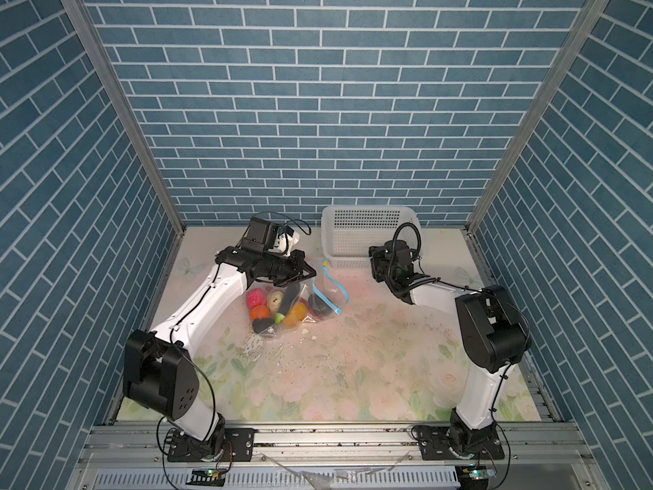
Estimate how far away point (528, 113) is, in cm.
91.3
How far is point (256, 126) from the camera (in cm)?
95.3
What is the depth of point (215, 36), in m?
0.764
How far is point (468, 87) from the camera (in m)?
0.856
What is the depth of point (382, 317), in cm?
98.9
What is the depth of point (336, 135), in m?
0.971
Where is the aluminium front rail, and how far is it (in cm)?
(105, 445), 76.1 cm
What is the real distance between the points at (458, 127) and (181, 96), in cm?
83.8
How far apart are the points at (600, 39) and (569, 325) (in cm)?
69.4
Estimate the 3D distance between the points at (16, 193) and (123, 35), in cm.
47.6
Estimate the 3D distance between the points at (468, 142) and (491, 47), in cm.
26.8
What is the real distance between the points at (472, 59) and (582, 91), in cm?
27.6
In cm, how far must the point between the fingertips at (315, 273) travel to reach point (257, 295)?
24.7
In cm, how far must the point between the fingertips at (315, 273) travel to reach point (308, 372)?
29.5
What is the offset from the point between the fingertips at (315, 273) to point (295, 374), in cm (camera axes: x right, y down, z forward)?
-5.5, 29.0, 5.7
